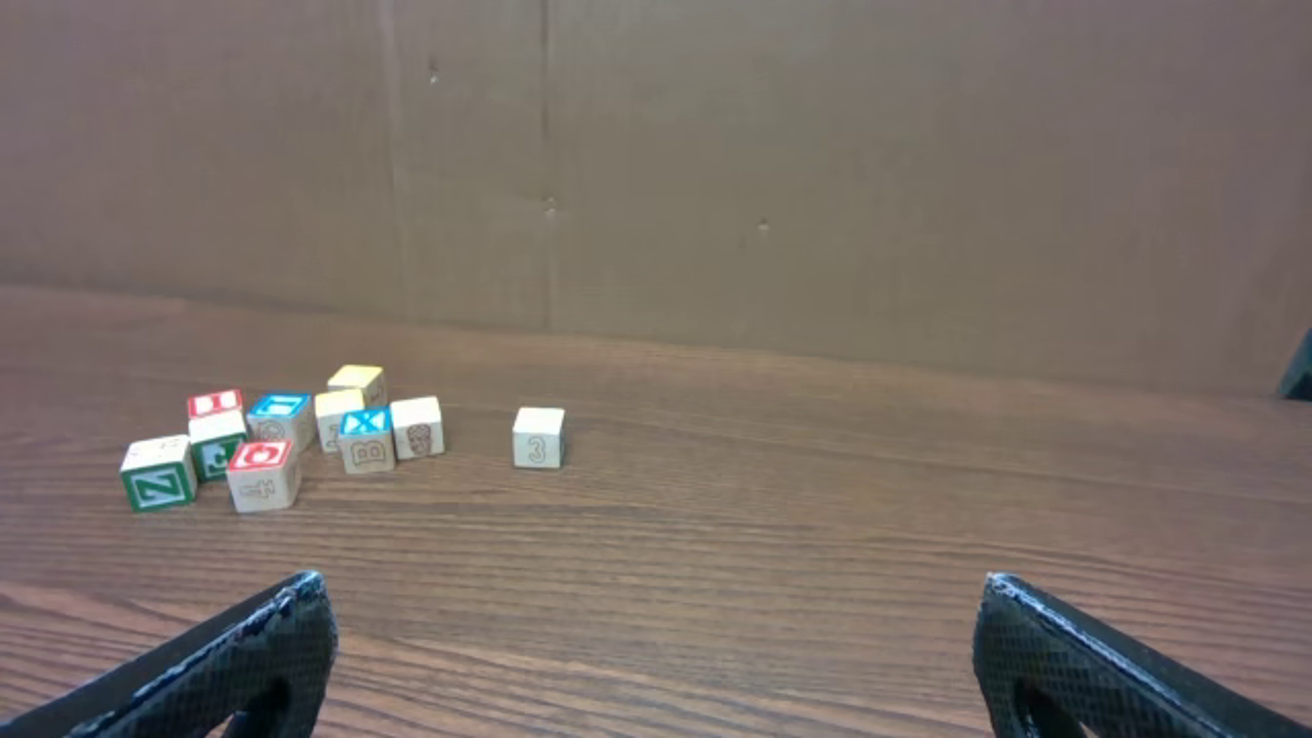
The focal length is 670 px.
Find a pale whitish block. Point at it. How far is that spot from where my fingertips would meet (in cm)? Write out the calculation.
Where the fingertips would meet: pixel (648, 610), depth: about 9.5 cm
Pale whitish block: pixel (417, 413), depth: about 44.2 cm
Forward = object depth - fingertip depth = 44.2 - 9.5 = 34.7 cm
Right of the fingertips: about -15.5 cm
Down from the fingertips: about -0.4 cm
Straight-line distance = sqrt(forward^2 + right^2 + down^2) = sqrt(34.7^2 + (-15.5)^2 + (-0.4)^2) = 38.0 cm
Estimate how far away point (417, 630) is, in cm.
31.8
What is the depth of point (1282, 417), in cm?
55.4
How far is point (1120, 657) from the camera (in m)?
0.068
